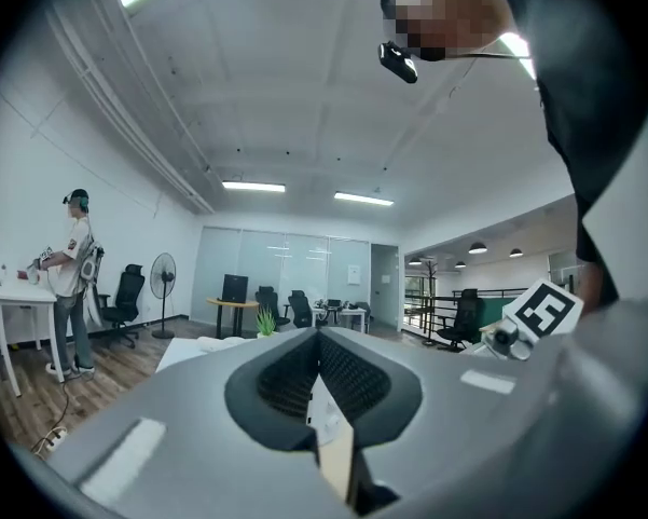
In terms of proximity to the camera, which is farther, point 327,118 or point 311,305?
point 311,305

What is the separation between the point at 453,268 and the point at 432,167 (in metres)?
5.224

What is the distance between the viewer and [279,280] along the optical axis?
3715mm

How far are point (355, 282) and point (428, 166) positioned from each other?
10.729 feet

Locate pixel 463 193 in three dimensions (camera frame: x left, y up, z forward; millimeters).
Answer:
(-2915, 1340, 2628)

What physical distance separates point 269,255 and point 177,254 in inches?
83.64

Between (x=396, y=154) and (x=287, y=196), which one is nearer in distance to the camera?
(x=396, y=154)

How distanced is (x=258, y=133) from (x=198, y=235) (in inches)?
112.68

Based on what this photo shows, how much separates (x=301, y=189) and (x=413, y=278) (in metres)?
5.036

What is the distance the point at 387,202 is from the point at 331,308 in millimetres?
2380

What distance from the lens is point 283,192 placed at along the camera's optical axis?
13.344ft

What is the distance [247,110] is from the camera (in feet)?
6.310

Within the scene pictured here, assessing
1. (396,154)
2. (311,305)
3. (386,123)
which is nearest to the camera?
(386,123)

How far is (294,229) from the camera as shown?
3989 millimetres

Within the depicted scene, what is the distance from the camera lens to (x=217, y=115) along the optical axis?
1902 millimetres

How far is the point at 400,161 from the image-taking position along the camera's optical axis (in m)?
2.986

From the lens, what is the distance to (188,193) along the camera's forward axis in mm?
2576

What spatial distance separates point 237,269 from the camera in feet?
11.717

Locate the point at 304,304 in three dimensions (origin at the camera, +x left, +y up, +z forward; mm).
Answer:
(412, -972, 3393)

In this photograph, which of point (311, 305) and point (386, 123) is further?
point (311, 305)

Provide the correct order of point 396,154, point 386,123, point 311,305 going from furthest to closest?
point 311,305 → point 396,154 → point 386,123

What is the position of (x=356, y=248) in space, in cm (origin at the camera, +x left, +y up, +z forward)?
(-85.3, 28.2, 421.4)

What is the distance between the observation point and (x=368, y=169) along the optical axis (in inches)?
132.33
